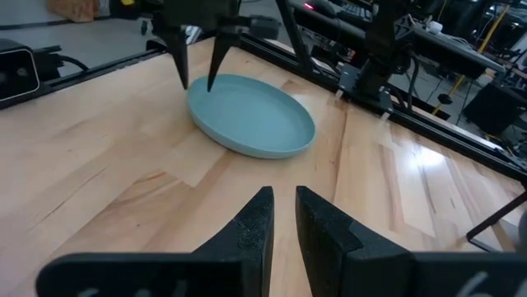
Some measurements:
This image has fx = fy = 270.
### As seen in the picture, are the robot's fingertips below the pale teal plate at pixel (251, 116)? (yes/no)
Yes.

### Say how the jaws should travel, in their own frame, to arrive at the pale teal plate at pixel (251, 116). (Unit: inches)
Move the gripper 1.1in left, 1.4in down and 11.2in forward.

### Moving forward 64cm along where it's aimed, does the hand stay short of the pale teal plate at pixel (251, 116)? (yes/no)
no

